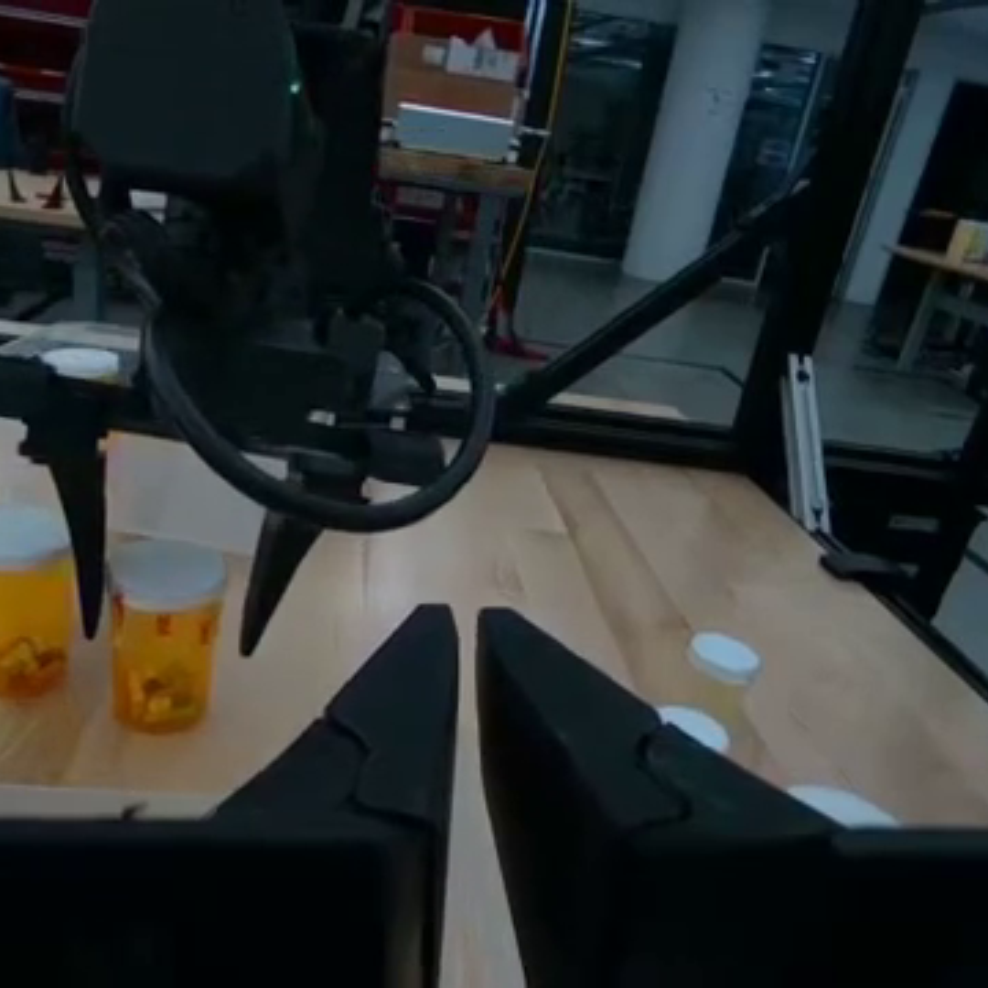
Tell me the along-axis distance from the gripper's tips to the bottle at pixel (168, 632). 0.205 meters
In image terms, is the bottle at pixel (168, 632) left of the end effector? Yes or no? yes
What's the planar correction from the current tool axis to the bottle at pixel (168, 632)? left: 0.099 meters and down: 0.106 meters
